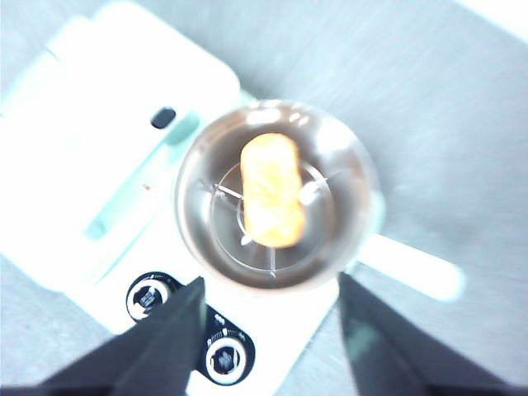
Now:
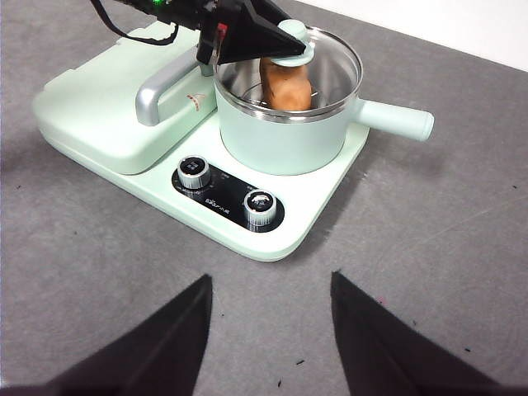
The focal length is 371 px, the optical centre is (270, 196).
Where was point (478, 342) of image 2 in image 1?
out of view
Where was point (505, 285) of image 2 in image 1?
out of view
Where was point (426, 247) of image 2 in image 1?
hidden
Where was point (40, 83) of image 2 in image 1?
out of view
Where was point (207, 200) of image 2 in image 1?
hidden
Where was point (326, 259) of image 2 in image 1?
[302, 379]
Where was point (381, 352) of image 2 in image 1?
on the gripper
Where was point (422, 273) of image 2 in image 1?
out of view
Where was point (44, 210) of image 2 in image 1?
out of view
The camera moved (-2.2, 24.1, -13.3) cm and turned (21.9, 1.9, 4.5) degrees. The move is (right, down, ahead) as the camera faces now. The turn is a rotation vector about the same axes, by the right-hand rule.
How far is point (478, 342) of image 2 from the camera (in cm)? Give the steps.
In image 1: out of view, so can't triangulate
Depth by eye ≈ 36.7 cm
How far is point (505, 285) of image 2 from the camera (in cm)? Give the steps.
In image 1: out of view, so can't triangulate
Depth by eye ≈ 40.5 cm
